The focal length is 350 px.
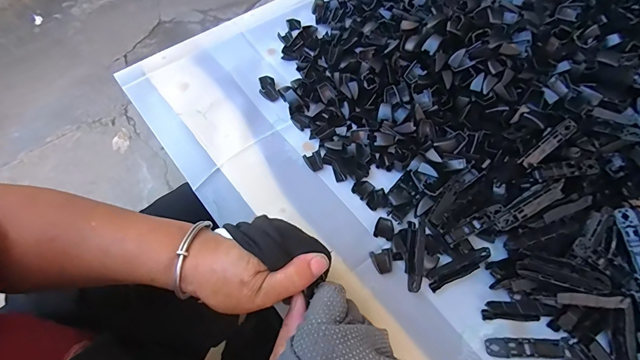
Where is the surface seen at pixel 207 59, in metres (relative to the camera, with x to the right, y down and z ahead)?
(-0.153, -0.162, 0.455)

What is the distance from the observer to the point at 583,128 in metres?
0.365

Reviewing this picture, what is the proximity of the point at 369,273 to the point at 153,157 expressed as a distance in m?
0.775

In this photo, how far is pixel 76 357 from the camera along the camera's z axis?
22.7cm

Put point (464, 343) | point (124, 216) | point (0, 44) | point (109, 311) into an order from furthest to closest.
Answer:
1. point (0, 44)
2. point (109, 311)
3. point (464, 343)
4. point (124, 216)

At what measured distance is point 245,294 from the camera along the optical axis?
25.2cm

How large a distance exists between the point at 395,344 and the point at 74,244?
270 mm

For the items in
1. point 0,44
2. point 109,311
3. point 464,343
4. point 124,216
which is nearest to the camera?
point 124,216

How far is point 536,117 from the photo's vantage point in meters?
0.370

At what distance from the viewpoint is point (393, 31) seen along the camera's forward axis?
424 millimetres

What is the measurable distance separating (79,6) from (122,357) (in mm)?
1342

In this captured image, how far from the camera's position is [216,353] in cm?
70.5

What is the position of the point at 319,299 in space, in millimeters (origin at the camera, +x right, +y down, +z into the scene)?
(-1, 83, 250)

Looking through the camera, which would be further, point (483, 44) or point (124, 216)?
point (483, 44)

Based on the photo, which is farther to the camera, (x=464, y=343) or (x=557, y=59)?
(x=557, y=59)

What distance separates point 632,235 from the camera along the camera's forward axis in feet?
1.111

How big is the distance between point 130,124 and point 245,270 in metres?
0.876

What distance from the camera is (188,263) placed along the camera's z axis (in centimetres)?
26.3

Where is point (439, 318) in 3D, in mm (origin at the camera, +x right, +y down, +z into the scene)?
(105, 123, 325)

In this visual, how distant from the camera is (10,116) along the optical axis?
95.5cm

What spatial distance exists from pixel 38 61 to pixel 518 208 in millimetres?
1328

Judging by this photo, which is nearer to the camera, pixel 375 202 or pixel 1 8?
pixel 375 202

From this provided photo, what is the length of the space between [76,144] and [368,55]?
2.899ft
